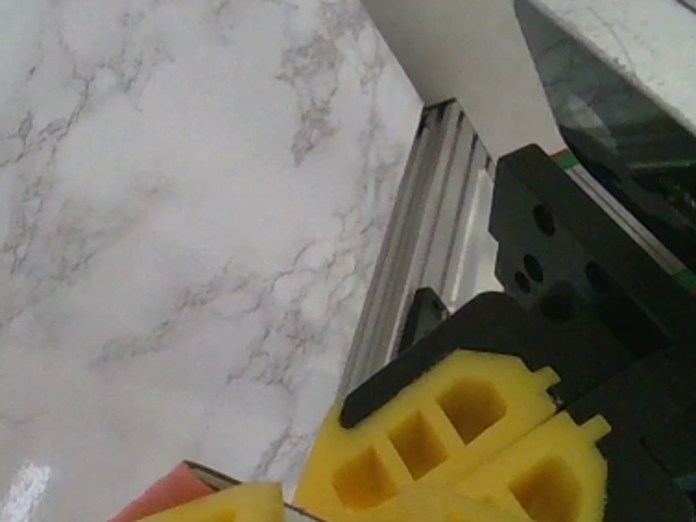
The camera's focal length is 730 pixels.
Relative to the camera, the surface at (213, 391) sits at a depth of 36.4 cm.
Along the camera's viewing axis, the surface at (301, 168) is 46.6 cm out.
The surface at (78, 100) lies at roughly 33.2 cm from the camera.
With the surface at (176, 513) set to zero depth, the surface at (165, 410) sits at 25.8 cm.
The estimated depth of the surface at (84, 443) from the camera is 29.9 cm.
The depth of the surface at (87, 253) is 32.0 cm.
